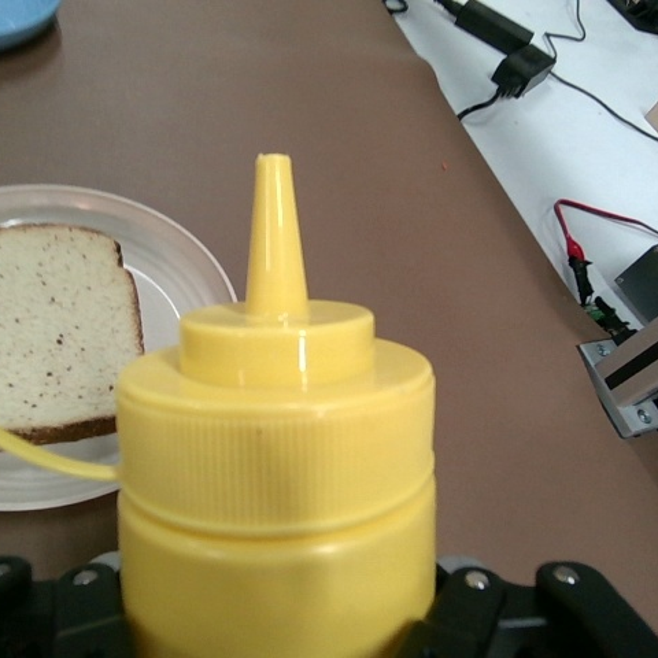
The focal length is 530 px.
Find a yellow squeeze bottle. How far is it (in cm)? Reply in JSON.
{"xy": [276, 451], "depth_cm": 7.7}
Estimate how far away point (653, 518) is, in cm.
35.9
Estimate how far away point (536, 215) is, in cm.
52.8
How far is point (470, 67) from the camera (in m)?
0.674
